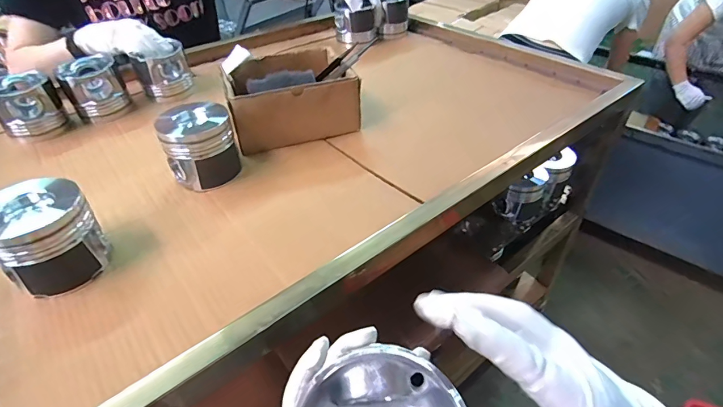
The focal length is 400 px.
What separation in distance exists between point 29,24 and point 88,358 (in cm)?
79.9

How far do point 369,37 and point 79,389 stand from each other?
0.865 metres

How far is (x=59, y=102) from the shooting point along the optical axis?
67.5 cm

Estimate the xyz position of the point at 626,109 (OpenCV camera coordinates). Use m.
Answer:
(0.492, -0.175, 0.736)

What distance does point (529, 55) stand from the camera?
81.1 cm

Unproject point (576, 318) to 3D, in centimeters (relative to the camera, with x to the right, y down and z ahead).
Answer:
(82.2, 43.7, 151.3)

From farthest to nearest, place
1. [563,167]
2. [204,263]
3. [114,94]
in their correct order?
1. [563,167]
2. [114,94]
3. [204,263]

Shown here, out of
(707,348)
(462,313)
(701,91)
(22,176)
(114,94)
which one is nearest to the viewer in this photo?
(462,313)

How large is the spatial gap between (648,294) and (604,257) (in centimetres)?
21.3

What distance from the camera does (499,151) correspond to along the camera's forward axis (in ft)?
2.860

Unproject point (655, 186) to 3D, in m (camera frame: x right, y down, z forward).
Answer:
(1.097, -0.065, 1.477)

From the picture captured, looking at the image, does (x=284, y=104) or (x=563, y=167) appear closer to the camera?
(x=284, y=104)

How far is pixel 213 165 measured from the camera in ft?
1.759

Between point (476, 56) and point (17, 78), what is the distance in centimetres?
85.2

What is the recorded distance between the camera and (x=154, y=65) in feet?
2.317

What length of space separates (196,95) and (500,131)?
0.650m

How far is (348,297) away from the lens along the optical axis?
0.634 metres

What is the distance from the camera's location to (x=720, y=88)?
1813mm

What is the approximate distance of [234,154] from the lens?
1.844 feet

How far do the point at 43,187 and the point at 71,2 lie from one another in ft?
2.285

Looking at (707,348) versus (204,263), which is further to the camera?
(707,348)

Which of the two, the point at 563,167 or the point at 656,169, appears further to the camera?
the point at 656,169

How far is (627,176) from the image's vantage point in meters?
1.499
